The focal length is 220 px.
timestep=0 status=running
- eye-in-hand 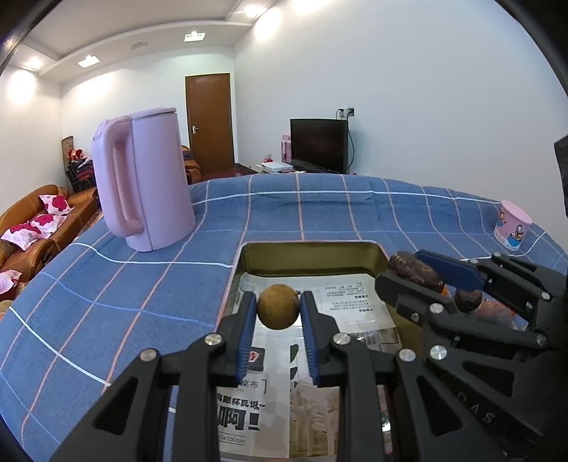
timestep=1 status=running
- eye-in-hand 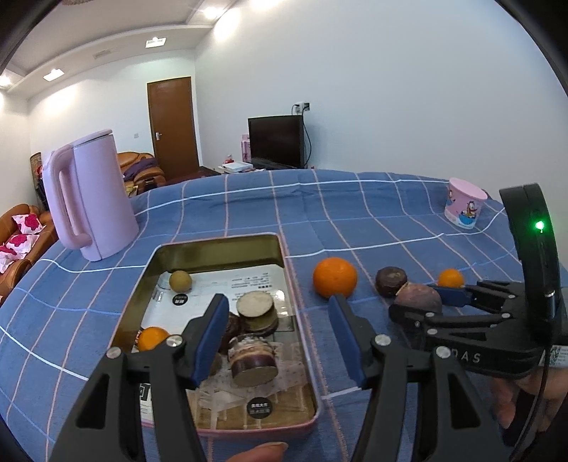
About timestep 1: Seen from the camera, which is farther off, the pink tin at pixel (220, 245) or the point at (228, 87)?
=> point at (228, 87)
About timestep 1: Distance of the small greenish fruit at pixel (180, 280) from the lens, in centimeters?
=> 21.7
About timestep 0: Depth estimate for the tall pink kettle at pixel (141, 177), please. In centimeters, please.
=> 24.9
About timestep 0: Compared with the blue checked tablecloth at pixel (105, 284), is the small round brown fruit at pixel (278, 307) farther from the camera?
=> No.
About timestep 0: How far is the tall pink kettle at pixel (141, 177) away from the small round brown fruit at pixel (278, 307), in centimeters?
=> 26.5
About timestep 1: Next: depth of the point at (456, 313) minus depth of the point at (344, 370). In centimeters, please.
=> 2.7
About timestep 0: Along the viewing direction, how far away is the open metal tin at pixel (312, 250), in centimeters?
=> 23.0
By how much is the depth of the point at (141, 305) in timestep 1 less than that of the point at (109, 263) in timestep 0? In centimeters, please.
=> 8.4
